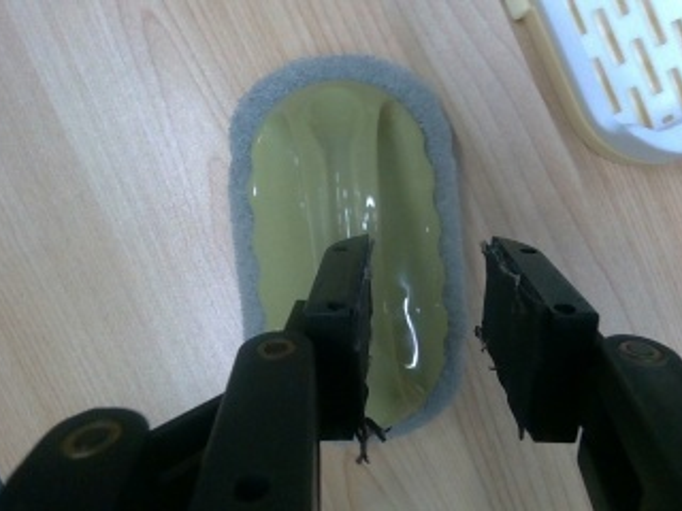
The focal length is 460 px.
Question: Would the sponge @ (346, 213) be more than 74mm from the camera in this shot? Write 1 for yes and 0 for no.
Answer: 1

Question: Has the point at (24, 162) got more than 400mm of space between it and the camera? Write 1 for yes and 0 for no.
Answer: 0

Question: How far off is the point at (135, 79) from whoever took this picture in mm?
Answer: 181

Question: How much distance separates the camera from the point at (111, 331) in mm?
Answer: 187

